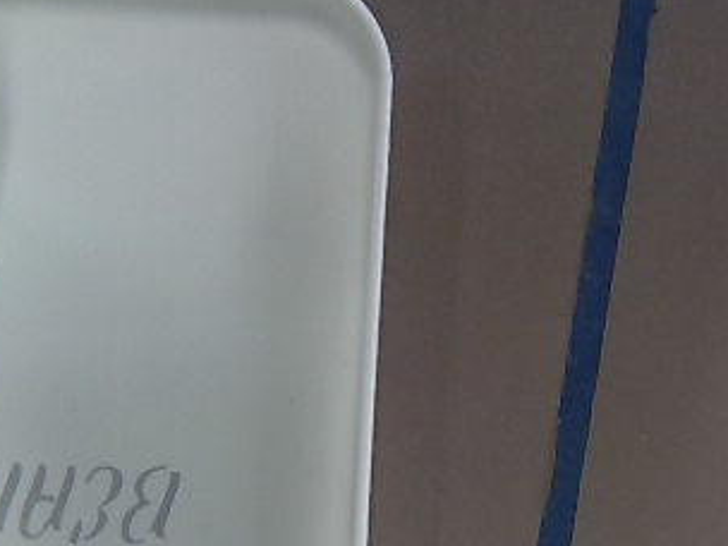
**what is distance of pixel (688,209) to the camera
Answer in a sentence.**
The range from the camera to pixel (688,209) is 33.2 centimeters.

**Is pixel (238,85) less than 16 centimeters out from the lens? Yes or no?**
no

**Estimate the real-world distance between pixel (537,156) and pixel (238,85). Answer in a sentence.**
The real-world distance between pixel (537,156) and pixel (238,85) is approximately 9.2 centimeters.

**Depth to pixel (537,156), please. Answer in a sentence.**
In camera coordinates, pixel (537,156) has a depth of 33.5 centimeters.

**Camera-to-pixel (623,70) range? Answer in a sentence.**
Seen from the camera, pixel (623,70) lies at a depth of 33.5 centimeters.

